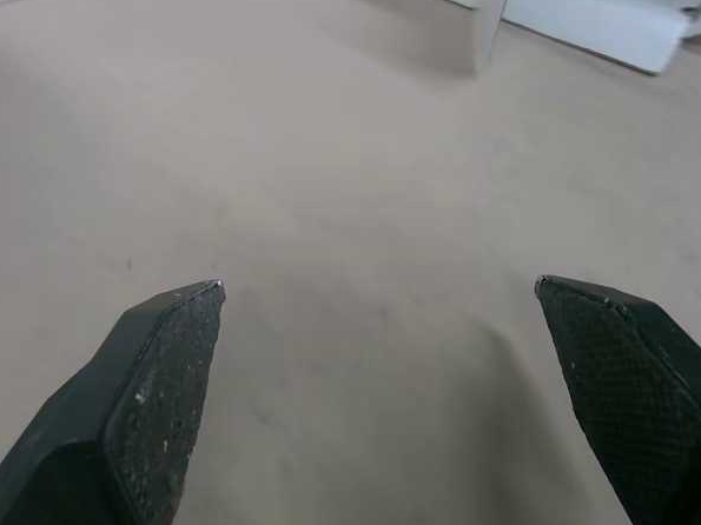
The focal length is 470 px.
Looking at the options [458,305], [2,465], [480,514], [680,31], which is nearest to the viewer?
[2,465]

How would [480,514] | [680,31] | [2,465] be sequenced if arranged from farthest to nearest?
[680,31]
[480,514]
[2,465]

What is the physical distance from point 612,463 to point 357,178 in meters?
0.107

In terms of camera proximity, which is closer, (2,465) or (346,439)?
(2,465)

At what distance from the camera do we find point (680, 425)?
0.195ft

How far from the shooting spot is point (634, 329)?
69 millimetres

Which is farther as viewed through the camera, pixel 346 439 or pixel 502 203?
pixel 502 203

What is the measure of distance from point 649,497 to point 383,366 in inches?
2.31

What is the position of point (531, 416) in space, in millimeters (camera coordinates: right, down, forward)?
(40, 34, 102)

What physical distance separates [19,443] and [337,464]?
0.059m

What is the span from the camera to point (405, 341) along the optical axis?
0.116 metres

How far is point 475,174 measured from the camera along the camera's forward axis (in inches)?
6.23

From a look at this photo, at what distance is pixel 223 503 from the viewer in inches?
3.55

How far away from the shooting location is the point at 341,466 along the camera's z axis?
0.096 meters

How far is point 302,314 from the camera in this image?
0.119 m

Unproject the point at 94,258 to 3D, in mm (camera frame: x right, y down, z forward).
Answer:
(-70, -1, 128)

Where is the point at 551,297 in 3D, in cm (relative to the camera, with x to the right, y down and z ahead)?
(4.3, 0.7, 9.8)

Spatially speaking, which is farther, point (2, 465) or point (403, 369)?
point (403, 369)

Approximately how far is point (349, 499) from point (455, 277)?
0.064 m

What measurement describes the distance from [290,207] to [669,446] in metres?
0.111

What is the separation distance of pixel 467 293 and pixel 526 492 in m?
0.051

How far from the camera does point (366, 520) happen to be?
0.090 m

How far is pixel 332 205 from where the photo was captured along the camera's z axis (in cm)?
14.5
